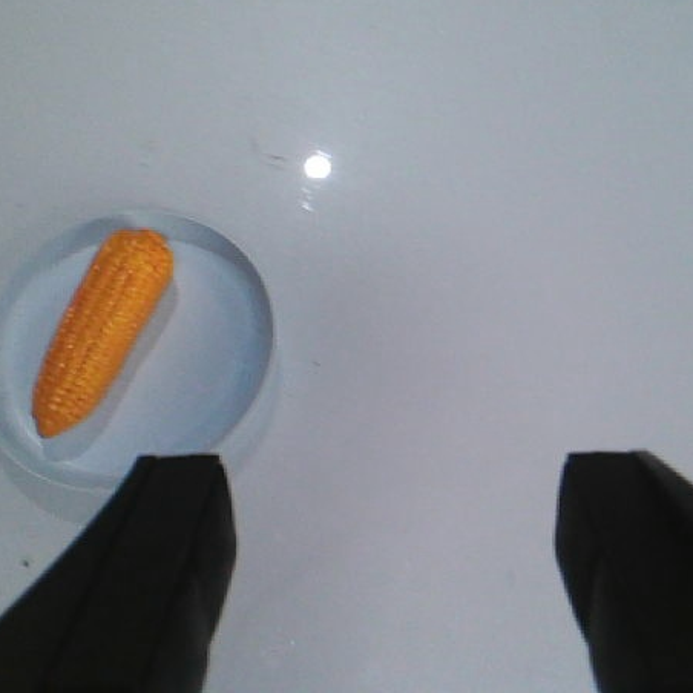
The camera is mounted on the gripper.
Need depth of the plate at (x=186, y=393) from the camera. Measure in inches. I'd estimate 19.0 in.
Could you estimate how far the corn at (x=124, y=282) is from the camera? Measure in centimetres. Estimated at 45.8 cm.
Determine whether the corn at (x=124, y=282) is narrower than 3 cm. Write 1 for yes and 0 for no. 0
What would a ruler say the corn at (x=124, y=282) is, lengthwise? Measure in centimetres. My estimate is 13.9 cm.
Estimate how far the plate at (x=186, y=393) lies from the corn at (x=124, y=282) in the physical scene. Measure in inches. Approximately 3.1 in.
